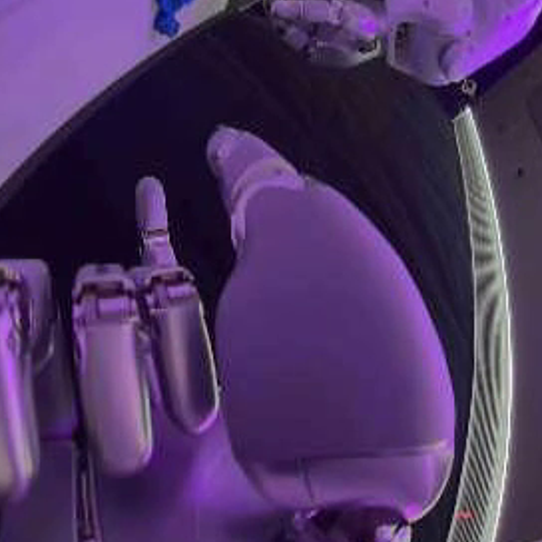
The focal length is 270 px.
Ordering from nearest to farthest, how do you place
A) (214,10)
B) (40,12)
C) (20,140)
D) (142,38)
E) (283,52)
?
1. (40,12)
2. (20,140)
3. (142,38)
4. (214,10)
5. (283,52)

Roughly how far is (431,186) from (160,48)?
5.155 feet

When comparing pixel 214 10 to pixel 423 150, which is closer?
pixel 214 10

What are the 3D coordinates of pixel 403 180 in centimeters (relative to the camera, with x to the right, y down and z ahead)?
(66.4, -34.0, 123.0)

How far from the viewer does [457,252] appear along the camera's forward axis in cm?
140.4

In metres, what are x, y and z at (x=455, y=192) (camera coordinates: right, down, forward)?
(1.277, -0.391, 1.601)

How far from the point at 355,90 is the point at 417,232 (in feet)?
2.058

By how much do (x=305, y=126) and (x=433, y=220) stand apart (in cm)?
85.2

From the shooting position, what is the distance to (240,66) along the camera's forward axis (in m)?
0.848

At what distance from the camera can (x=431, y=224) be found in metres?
1.287

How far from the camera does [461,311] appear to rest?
1.297 m

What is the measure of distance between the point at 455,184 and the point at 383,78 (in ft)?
2.544

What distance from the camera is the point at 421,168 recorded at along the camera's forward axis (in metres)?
1.381

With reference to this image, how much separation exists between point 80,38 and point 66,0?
35mm

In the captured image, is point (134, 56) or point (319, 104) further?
point (319, 104)

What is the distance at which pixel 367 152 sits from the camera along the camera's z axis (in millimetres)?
1116

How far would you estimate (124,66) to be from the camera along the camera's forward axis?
0.204 metres

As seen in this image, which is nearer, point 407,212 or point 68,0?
point 68,0

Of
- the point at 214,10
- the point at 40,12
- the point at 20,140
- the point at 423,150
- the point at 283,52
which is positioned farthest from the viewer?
the point at 423,150

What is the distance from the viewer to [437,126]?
5.715 ft

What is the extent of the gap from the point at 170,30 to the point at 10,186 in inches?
7.32

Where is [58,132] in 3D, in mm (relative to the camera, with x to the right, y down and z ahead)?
(-181, -95, 171)

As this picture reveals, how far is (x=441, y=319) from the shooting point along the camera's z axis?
115.7 centimetres
